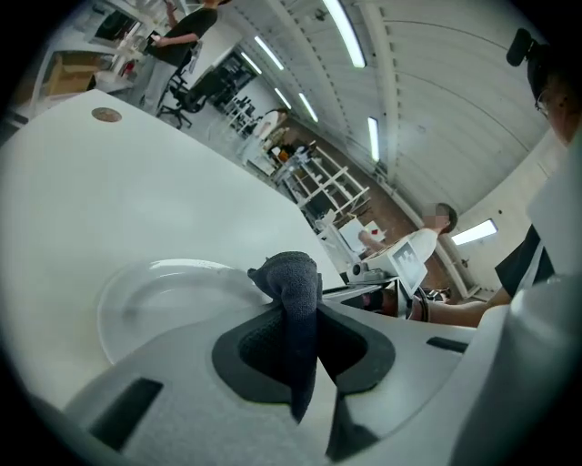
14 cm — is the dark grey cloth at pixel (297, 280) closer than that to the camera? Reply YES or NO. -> YES
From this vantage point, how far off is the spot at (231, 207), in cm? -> 25.5 cm.
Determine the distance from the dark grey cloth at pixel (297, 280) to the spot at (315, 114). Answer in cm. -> Roughly 630.3 cm in a straight line.
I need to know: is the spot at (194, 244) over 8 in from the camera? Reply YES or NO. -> NO
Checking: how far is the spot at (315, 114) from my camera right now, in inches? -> Roughly 169.6 in from the viewpoint.
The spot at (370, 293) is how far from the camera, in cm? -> Maybe 16.2 cm.
